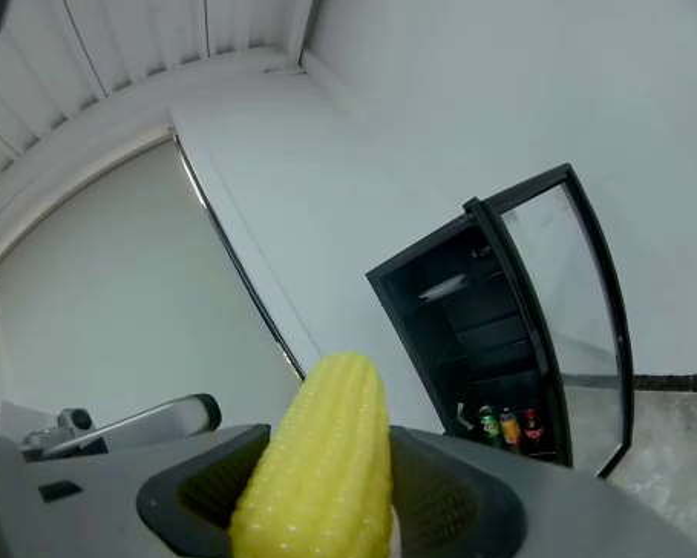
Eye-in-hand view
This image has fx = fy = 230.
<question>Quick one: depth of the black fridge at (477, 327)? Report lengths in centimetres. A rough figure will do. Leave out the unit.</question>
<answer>83</answer>
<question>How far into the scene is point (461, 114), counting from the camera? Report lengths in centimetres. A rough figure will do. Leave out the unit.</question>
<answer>91</answer>
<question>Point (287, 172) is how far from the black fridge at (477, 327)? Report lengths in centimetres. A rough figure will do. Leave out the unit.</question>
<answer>117</answer>
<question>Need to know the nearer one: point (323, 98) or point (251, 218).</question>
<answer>point (251, 218)</answer>
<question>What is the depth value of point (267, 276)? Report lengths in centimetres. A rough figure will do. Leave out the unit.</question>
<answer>101</answer>
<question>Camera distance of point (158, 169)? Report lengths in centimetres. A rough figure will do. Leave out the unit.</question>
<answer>117</answer>
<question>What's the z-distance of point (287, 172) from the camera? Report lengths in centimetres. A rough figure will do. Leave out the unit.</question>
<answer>119</answer>
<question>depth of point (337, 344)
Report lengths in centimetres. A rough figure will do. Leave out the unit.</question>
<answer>104</answer>
